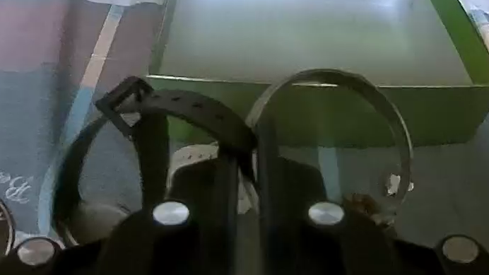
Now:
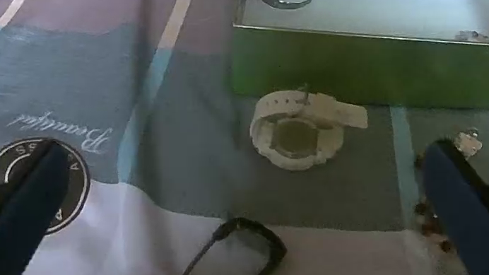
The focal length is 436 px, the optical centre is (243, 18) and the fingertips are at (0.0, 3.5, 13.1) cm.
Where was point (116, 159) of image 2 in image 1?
[37, 209]
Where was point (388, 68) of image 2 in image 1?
[315, 108]
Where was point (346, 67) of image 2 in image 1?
[270, 108]
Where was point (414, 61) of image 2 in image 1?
[339, 104]
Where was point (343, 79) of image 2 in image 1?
[267, 120]
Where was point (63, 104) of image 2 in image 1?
out of view
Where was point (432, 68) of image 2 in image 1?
[359, 110]
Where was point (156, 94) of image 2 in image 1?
[76, 138]
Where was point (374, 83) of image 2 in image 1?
[301, 123]
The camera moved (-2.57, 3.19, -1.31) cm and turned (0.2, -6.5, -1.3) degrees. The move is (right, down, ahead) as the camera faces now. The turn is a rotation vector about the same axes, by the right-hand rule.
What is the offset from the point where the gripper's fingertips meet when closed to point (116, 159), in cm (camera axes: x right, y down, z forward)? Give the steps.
Same point in image 1: (37, 209)
Lens distortion: too large to triangulate
Depth ≈ 28.2 cm
Right of the camera ≈ -8.9 cm
Down from the camera ≈ 9.8 cm
From the fingertips = (right, down, depth) − fingertips = (-8.9, 9.8, 28.2) − (0.0, 3.5, 13.1) = (-8.9, 6.3, 15.1) cm
Between the fingers? no
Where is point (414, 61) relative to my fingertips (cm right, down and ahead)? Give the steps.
Same point in image 1: (339, 104)
Lens distortion: noticeable, but triangulation still works here
Without the rotation = (339, 104) rotated by (-0.2, 6.5, 1.3) degrees = (390, 111)
Disparity in y = 111 − 61 = 50 px
Pixels from centre = 111 − 18 = 93 px
Depth = (focal length × move down − pixels from centre × move ahead) / disparity = (436 × 3.19 − 93 × (-1.31)) / 50 = (1390.84 − (-121.83)) / 50 = 1512.67 / 50 = 30.3 cm
Right of the camera ≈ 12.5 cm
Down from the camera ≈ 3.2 cm
From the fingertips = (right, down, depth) − fingertips = (12.5, 3.2, 30.3) − (0.0, 3.5, 13.1) = (12.5, -0.3, 17.2) cm
Between the fingers? no
